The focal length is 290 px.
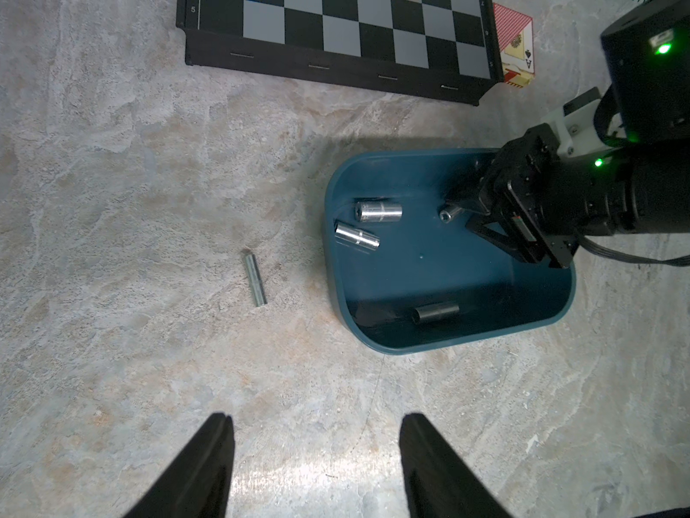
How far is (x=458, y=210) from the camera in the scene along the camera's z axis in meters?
0.340

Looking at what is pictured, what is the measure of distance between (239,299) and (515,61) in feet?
1.465

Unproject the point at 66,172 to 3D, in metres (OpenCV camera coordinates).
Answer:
(-0.251, -0.073, 0.238)

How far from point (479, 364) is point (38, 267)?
42.9 cm

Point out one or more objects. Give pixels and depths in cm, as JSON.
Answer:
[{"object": "dark socket", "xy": [436, 313], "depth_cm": 30.6}, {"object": "stubby chrome socket", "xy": [378, 210], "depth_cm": 30.5}, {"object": "slimmer chrome socket", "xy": [356, 236], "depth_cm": 29.9}, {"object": "small silver socket", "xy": [447, 214], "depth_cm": 33.9}]

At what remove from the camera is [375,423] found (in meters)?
0.284

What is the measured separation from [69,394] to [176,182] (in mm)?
190

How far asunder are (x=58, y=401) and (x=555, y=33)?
0.741 m

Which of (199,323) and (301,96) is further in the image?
(301,96)

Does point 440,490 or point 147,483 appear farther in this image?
point 147,483

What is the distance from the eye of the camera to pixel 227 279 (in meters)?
0.265

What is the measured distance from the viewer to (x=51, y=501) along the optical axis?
0.197 meters

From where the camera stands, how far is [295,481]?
25.4 cm

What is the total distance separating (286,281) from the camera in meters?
0.282

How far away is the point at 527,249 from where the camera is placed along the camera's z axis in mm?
277

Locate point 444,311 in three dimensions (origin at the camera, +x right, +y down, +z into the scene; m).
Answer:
(0.101, 0.051, 0.310)

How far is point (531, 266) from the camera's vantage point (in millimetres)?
344
